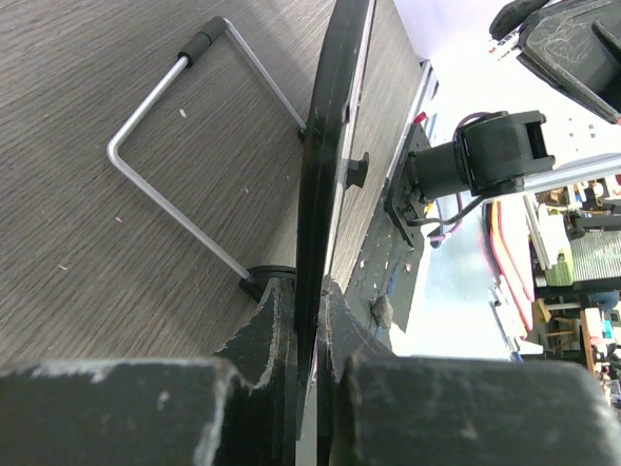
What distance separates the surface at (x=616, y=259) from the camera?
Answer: Close to 105.5 inches.
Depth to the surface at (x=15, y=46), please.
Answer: That's 6.9 inches.
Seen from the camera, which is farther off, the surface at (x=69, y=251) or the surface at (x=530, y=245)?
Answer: The surface at (x=530, y=245) sits farther back.
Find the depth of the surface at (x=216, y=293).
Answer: Estimated at 9.4 inches.
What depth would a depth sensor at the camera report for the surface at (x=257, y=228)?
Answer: The camera is 11.0 inches from the surface at (x=257, y=228).
